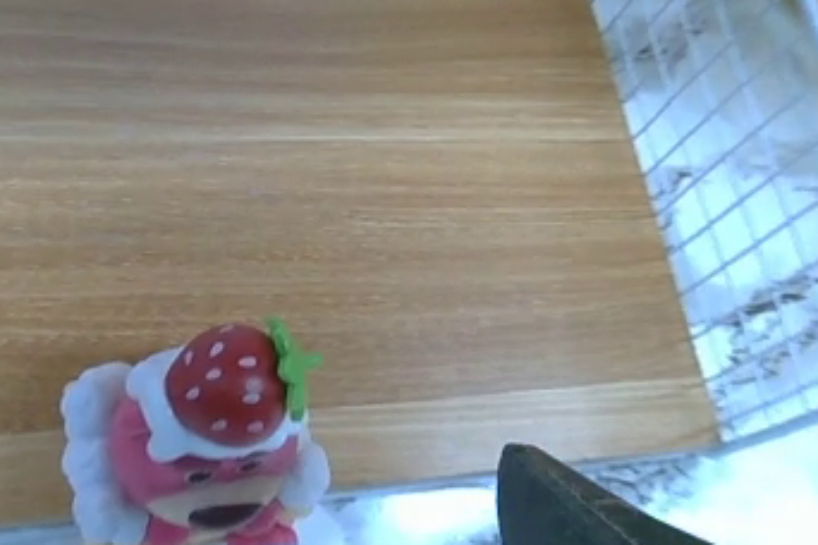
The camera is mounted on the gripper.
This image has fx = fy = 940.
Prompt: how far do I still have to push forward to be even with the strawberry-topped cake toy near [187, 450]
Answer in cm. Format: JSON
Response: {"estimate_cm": 1.0}

